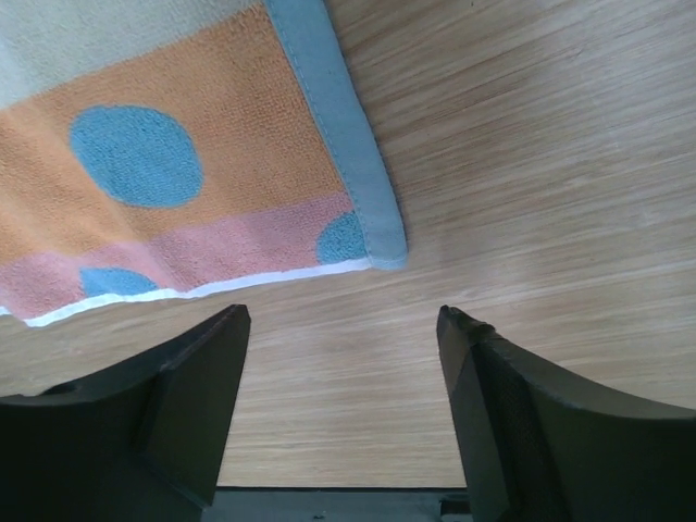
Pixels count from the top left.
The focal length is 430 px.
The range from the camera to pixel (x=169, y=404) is 0.080 meters.
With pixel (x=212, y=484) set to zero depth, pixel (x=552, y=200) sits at 0.029 meters.
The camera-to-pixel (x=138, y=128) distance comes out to 0.148 meters.
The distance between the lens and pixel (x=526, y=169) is 0.131 meters.
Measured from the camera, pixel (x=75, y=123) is 0.151 meters away.
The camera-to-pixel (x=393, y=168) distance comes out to 0.139 meters.
